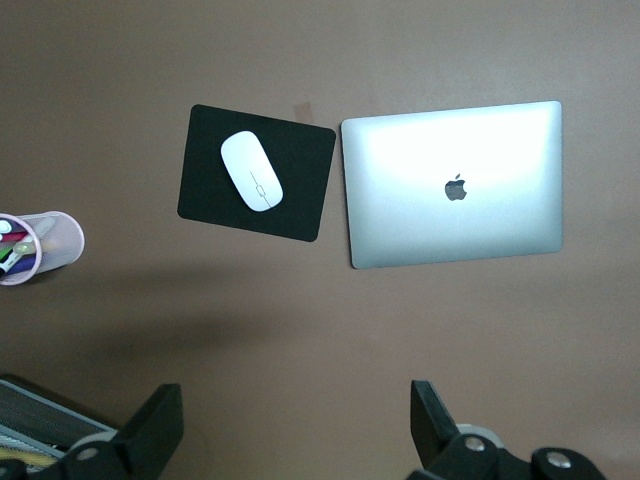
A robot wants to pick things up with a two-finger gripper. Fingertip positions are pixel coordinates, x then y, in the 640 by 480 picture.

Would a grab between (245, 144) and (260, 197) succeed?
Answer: No

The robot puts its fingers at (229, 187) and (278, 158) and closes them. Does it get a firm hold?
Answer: Yes

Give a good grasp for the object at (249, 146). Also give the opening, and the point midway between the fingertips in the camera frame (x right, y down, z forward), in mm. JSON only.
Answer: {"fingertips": [[229, 184], [277, 160]], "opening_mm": 76, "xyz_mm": [-98, -101, 544]}

